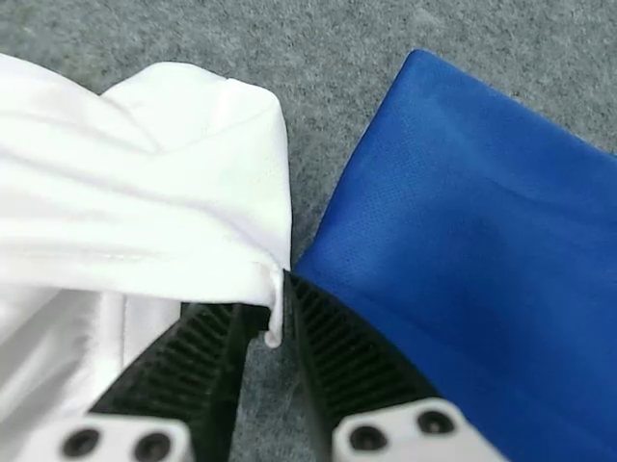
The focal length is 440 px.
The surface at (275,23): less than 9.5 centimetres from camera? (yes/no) No.
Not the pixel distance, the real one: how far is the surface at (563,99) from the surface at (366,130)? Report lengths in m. 0.116
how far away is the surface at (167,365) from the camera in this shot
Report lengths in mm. 93
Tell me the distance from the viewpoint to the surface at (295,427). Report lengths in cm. 15.7
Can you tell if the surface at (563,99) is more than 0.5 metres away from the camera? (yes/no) No.
